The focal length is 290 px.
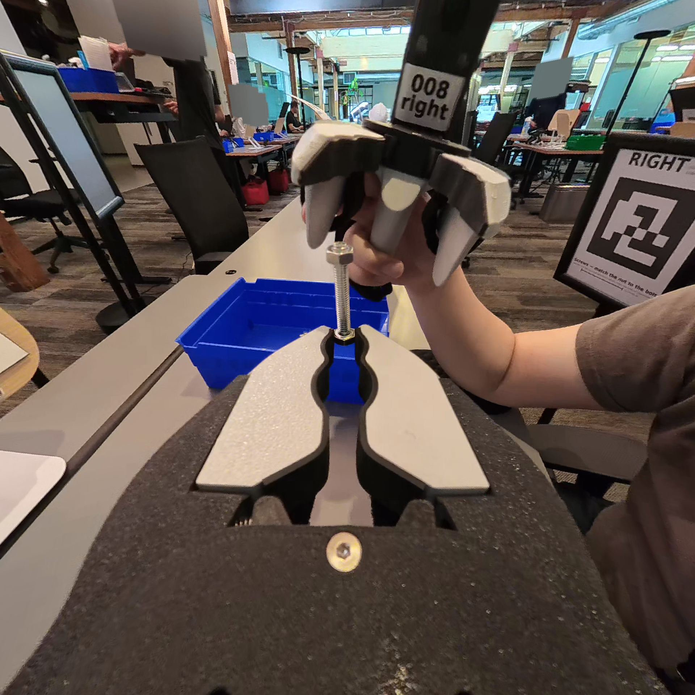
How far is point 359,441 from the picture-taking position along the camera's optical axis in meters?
0.075

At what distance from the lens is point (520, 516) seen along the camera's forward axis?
59mm

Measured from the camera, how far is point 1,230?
2059mm

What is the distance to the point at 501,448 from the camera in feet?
0.239

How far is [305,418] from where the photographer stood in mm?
80

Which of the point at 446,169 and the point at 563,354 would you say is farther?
the point at 563,354

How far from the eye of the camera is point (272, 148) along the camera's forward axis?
3.934 meters

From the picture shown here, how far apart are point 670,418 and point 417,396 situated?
0.341 metres

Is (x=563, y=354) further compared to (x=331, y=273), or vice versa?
(x=331, y=273)

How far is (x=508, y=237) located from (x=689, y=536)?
3.560m

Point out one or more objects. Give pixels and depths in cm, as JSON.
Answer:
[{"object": "long threaded bolt", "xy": [342, 297], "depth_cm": 11.9}, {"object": "hex nut", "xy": [338, 258], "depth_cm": 10.5}, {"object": "black chair", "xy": [195, 203], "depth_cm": 126.6}, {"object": "framed marker sign", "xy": [639, 225], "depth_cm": 56.2}, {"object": "blue bin", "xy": [240, 338], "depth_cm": 57.3}, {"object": "long grey table", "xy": [113, 376], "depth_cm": 49.5}]

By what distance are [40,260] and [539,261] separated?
4606 millimetres

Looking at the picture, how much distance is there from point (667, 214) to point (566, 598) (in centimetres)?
76.4

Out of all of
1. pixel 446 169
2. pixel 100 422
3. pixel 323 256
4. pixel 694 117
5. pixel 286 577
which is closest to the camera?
pixel 286 577

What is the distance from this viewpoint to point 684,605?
0.248 metres

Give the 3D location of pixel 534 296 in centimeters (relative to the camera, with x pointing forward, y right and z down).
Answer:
(219.2, 140.8, -38.5)

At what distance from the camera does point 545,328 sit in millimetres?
1864

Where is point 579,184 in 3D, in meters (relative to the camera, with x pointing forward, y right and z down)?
(3.469, 2.759, -1.936)
